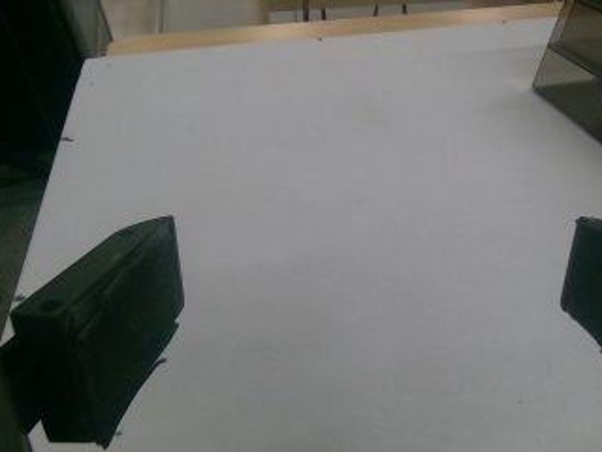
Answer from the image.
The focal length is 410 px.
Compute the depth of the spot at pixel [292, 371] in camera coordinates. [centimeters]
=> 15.6 cm
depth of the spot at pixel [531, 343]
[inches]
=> 6.3 in
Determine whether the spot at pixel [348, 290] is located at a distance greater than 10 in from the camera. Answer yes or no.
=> no
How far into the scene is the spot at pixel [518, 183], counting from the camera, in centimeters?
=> 23.6 cm
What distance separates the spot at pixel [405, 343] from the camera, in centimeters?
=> 16.2 cm
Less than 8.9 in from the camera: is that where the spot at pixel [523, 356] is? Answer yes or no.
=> yes
